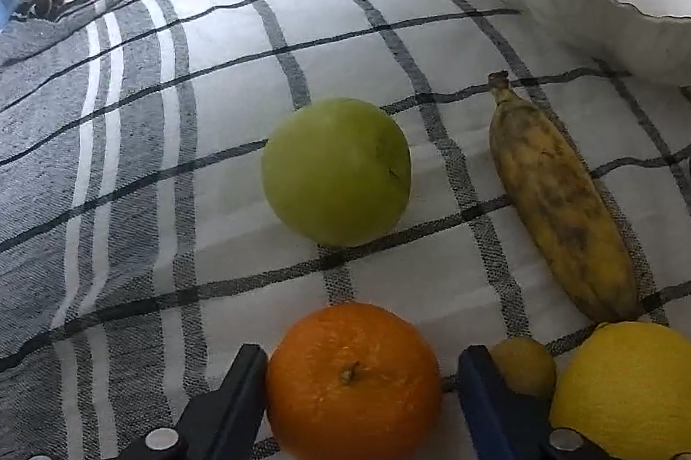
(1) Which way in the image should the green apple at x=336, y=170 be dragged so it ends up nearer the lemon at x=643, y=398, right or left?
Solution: right
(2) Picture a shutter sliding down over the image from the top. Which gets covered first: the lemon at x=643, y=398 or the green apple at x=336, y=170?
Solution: the green apple
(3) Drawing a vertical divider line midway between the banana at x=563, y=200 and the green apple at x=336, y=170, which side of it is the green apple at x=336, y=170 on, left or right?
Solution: left
